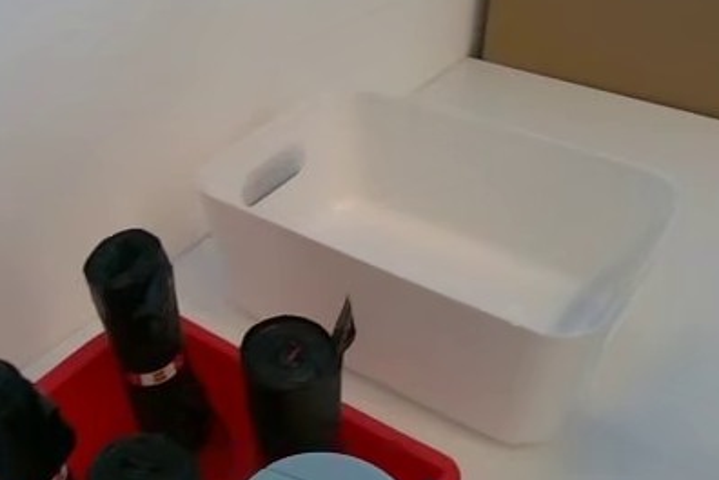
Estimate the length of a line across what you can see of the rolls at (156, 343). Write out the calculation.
Physical size ≈ 3.8 cm
Opposite edges: (115, 358), (183, 335)
Size in pixels = √((183 − 115)² + (358 − 335)²) = 72 px
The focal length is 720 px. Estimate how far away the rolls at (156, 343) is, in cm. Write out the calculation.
Depth = focal length × physical size / size in pixels = 720 × 3.8 / 72 = 38.0 cm
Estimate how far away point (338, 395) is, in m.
0.320
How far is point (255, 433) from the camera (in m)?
0.332
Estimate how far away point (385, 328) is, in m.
0.458
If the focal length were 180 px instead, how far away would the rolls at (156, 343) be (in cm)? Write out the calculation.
Depth = focal length × physical size / size in pixels = 180 × 3.8 / 72 = 9.5 cm
